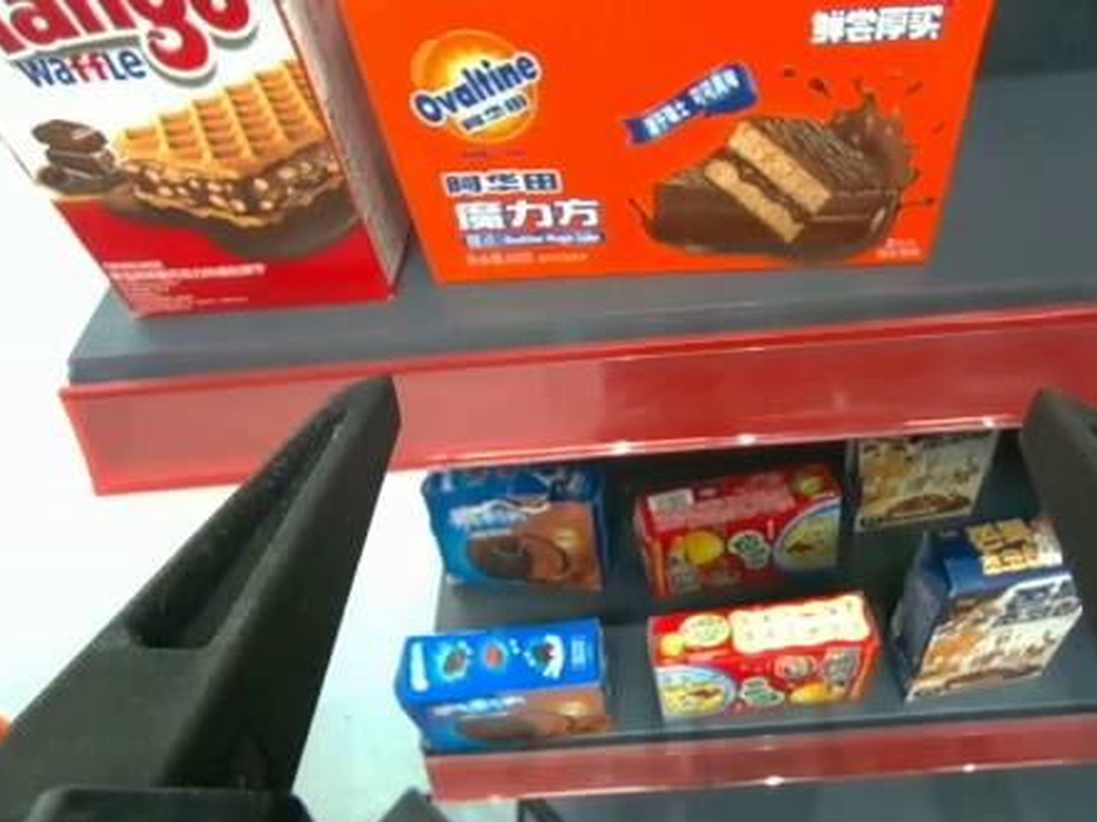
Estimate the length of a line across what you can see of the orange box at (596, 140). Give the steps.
Actual size ≈ 15.5 cm
Edges: (388, 140), (956, 140)
Apparent size = 956 - 388 = 568 px
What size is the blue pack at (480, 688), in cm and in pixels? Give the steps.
Actual size ≈ 12.3 cm
Edges: (398, 697), (603, 677)
Apparent size = sqrt((603 - 398)^2 + (697 - 677)^2) = 206 px
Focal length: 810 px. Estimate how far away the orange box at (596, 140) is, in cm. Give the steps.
Distance = focal length * actual size / apparent size = 810 * 15.5 / 568 = 22.1 cm
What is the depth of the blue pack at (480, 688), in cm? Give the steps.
Distance = focal length * actual size / apparent size = 810 * 12.3 / 206 = 48.4 cm
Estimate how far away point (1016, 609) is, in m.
0.452
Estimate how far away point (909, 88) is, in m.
0.205
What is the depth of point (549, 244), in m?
0.247
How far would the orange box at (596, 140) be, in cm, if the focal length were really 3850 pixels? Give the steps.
Distance = focal length * actual size / apparent size = 3850 * 15.5 / 568 = 105.1 cm
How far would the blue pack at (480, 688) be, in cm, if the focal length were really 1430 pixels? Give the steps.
Distance = focal length * actual size / apparent size = 1430 * 12.3 / 206 = 85.4 cm
